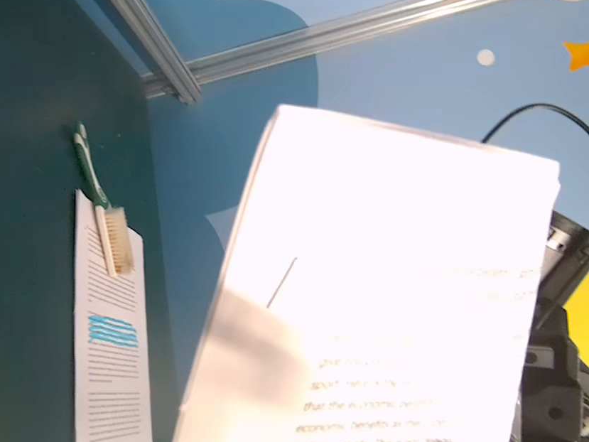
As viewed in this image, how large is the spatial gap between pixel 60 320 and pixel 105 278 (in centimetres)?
11.8

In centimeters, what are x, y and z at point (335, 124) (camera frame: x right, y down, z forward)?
(1.0, -2.4, 13.1)

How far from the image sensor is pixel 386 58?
2.810ft

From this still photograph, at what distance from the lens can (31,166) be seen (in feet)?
1.414

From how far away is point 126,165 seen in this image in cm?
69.1

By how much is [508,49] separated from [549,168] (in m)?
0.774

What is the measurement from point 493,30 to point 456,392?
808 mm

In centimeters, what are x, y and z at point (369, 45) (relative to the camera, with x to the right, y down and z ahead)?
(12.0, -28.4, 86.0)

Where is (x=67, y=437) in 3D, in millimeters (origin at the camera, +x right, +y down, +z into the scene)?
(-220, 197, 440)

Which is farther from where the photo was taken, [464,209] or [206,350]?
[464,209]

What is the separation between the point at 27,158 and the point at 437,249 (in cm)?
41.2

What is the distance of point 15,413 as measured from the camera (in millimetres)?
367

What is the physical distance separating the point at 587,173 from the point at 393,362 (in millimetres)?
788

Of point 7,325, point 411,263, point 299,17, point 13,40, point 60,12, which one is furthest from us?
point 299,17

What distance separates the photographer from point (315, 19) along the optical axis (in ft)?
2.722

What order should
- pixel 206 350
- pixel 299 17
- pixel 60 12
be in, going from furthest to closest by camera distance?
pixel 299 17 > pixel 60 12 > pixel 206 350

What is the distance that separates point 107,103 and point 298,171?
0.602 m

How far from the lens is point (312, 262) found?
0.137 meters

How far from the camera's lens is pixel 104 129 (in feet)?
2.051

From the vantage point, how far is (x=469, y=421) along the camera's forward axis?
174 millimetres

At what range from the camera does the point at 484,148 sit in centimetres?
15.1

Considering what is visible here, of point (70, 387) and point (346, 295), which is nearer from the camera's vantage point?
point (346, 295)

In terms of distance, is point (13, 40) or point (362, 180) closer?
point (362, 180)
